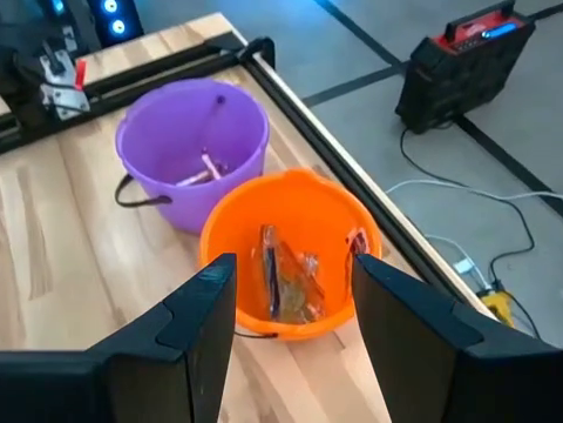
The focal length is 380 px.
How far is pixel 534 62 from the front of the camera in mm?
2032

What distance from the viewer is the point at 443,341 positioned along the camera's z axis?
0.064m

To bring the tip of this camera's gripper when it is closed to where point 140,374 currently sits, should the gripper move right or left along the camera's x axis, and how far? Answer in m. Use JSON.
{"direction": "left", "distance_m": 0.022}

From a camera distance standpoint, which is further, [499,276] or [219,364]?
[499,276]

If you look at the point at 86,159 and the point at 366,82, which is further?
the point at 366,82

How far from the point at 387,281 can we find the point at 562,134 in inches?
82.85

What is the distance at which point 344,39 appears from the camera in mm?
2177

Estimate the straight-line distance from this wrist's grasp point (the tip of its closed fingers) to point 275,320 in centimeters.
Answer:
34.7

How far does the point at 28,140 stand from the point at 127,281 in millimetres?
329

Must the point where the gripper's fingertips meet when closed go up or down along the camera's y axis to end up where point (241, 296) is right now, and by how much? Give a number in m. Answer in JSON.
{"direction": "down", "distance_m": 0.076}

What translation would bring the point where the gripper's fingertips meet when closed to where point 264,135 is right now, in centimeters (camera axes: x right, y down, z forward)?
(-2.6, -10.2, 31.3)

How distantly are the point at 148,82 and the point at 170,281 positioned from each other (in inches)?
15.50

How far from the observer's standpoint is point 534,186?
5.204 feet

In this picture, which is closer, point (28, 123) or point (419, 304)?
point (419, 304)

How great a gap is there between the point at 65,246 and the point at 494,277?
136.6cm

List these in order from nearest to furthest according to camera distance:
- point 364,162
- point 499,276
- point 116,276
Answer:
point 116,276, point 499,276, point 364,162

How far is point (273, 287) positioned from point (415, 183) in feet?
4.287

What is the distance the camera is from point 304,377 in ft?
1.357

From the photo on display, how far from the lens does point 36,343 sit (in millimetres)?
433

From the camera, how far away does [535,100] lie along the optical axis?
6.140ft

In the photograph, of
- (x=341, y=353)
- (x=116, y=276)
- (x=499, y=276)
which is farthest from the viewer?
(x=499, y=276)

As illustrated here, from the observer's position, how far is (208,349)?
71mm

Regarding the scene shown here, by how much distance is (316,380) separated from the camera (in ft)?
1.352

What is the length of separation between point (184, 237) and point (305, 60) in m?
1.805

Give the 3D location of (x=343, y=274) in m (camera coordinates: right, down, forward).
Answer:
(0.068, 0.070, 0.429)

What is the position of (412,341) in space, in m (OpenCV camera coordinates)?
(0.025, 0.025, 0.075)

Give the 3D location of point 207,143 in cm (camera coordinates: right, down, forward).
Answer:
(-10.9, -9.8, 55.1)
